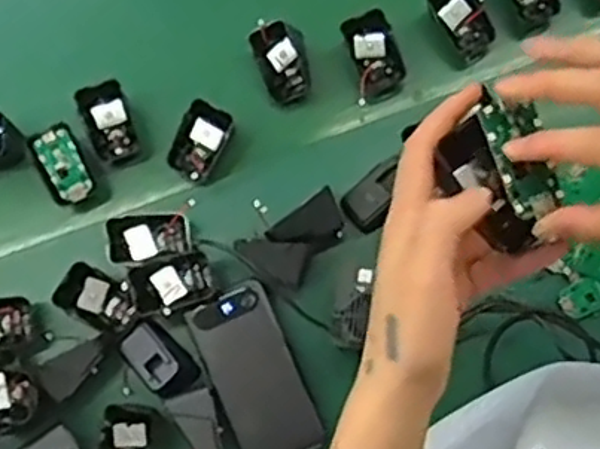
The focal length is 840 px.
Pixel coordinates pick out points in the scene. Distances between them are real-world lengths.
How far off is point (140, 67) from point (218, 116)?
19.3 centimetres

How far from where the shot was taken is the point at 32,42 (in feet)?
2.970

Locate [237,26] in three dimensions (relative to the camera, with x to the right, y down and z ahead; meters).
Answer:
(-0.071, -0.227, 0.969)

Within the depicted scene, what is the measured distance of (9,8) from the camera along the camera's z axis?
2.939ft

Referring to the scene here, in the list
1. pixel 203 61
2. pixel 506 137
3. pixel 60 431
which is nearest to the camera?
pixel 506 137

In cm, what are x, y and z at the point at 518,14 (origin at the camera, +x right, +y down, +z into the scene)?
(20.6, -19.8, 77.7)

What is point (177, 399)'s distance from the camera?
2.278ft

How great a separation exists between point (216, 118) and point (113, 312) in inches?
7.70

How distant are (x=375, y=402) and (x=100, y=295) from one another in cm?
41.9

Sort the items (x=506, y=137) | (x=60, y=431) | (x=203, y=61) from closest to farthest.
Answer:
1. (x=506, y=137)
2. (x=60, y=431)
3. (x=203, y=61)

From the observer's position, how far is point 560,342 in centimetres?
65.7

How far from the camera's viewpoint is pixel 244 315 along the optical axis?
2.354ft

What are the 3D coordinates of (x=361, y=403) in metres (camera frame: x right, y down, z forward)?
(0.029, 0.084, 0.391)

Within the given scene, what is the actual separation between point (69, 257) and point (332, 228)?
226 millimetres

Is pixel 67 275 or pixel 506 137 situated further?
pixel 67 275

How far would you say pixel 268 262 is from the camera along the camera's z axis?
713 mm

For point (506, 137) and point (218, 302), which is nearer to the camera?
point (506, 137)

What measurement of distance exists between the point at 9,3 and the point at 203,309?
41.1 centimetres

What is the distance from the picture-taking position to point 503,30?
775 millimetres

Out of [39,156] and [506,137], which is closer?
[506,137]

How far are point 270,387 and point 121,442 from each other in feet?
0.437

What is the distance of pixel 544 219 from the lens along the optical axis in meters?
0.398

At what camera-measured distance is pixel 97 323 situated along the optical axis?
0.737 meters
